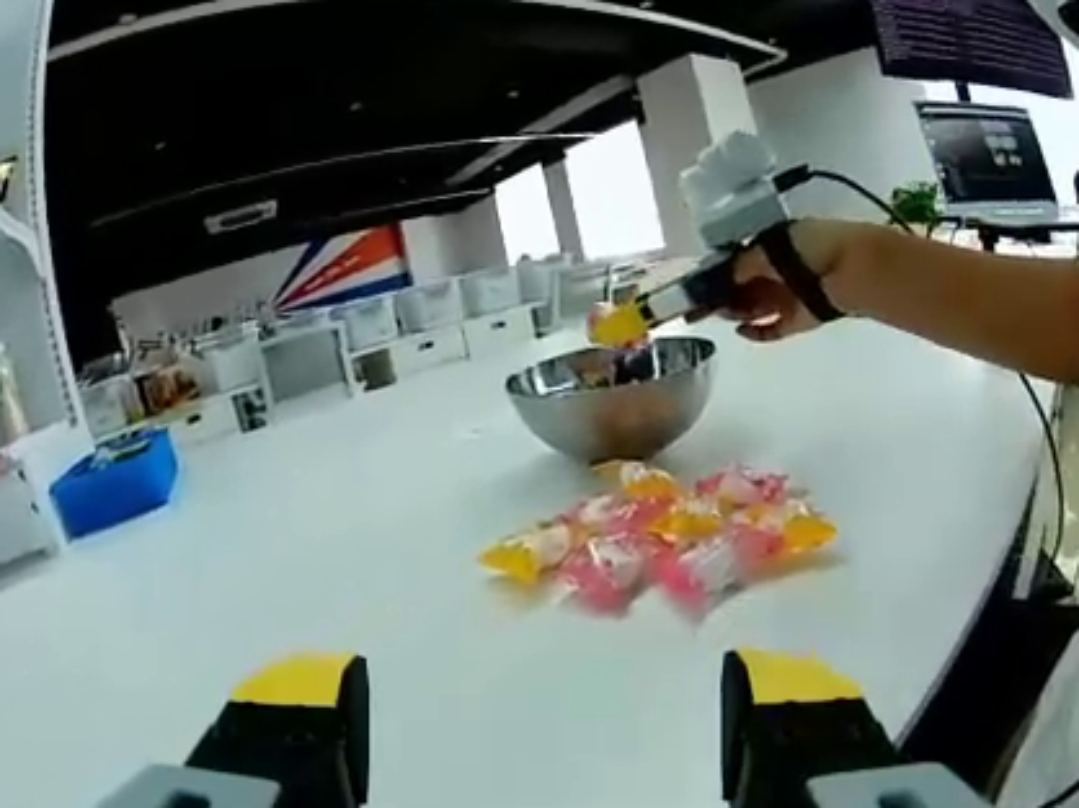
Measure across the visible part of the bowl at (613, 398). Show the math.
Actual span ≈ 16.1 cm
Edges: (521, 416), (710, 391)
Apparent span = √((710 − 521)² + (416 − 391)²) = 191 px
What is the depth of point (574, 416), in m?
0.43
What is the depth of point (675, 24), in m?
3.25
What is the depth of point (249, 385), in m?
2.19
